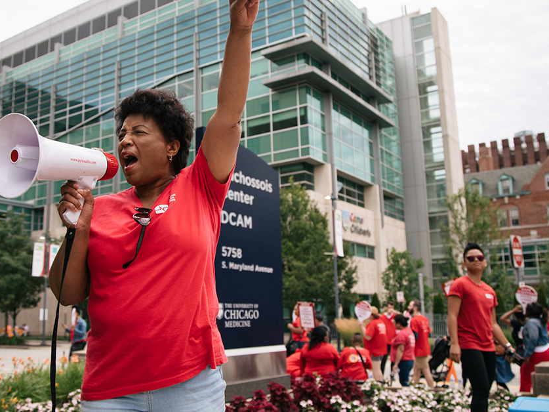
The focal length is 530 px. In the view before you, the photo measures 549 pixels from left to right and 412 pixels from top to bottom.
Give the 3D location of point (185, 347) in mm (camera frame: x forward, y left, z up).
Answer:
(1737, 291, -465)

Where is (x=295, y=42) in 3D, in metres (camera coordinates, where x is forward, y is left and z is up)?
(31.07, -1.19, 9.43)

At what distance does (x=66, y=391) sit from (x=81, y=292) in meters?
5.20

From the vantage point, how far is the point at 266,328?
6975mm

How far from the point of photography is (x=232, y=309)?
6.38m

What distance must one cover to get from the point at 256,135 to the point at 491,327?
2822 centimetres

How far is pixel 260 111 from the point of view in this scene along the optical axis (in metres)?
33.6

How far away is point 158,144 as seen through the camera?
78.9 inches

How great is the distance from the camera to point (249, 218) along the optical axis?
22.7 ft

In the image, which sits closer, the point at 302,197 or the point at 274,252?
the point at 274,252

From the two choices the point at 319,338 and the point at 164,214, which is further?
the point at 319,338

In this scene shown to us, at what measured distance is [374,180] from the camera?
38.8 metres

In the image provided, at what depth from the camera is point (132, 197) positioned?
6.65 feet

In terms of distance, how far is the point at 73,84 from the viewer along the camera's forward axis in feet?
135

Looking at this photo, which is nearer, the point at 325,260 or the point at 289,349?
the point at 289,349

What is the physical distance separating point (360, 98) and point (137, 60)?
1611 centimetres

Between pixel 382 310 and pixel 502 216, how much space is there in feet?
37.5

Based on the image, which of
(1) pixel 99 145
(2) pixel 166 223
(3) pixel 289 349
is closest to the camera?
(2) pixel 166 223

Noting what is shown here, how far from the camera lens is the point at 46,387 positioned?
21.0ft

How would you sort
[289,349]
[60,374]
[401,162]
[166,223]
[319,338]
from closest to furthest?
[166,223] → [60,374] → [319,338] → [289,349] → [401,162]

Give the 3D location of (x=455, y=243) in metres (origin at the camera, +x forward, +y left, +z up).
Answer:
(34.83, -11.41, -2.39)

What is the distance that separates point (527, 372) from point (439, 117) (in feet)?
119

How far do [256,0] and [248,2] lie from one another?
27 mm
